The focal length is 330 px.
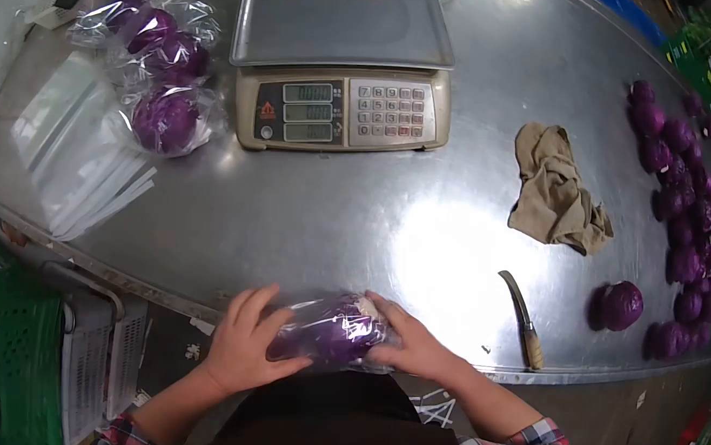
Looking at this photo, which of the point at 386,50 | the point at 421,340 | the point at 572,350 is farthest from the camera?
the point at 572,350

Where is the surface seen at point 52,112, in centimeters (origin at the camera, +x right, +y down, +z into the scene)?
(-64.9, -22.6, 45.9)

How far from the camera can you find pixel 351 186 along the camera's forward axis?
1.698ft

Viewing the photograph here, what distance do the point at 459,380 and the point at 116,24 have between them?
820mm

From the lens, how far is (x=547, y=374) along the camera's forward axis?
0.48 m

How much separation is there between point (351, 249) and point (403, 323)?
0.15 meters

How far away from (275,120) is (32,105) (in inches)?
24.55

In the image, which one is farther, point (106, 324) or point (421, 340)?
point (106, 324)

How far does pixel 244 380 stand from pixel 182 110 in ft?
1.22

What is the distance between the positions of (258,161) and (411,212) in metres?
0.26

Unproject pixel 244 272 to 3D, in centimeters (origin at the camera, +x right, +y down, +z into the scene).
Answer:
(-16.8, 7.8, 48.4)

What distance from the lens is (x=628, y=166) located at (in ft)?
2.07

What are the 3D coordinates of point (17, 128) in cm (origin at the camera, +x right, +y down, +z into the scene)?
(-74.9, -19.4, 42.1)

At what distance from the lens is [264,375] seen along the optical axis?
1.140 feet

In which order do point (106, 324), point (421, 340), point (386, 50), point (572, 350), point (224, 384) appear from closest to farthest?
point (224, 384) → point (421, 340) → point (386, 50) → point (572, 350) → point (106, 324)

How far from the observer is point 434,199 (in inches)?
21.05

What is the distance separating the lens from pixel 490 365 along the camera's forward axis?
1.637 feet

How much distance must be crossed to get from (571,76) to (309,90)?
642mm

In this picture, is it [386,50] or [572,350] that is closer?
[386,50]

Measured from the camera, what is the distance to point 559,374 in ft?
1.58

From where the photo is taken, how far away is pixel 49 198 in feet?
1.42

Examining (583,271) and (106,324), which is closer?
(583,271)

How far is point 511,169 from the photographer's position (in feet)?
1.85
